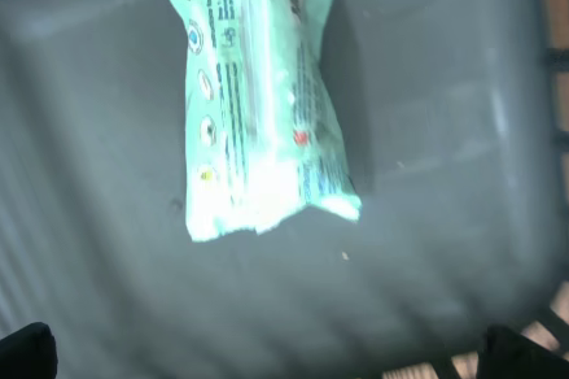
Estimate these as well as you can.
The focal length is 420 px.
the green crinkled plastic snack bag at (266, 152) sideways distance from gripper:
right: 0.1 inches
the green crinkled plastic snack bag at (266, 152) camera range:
6.7 inches
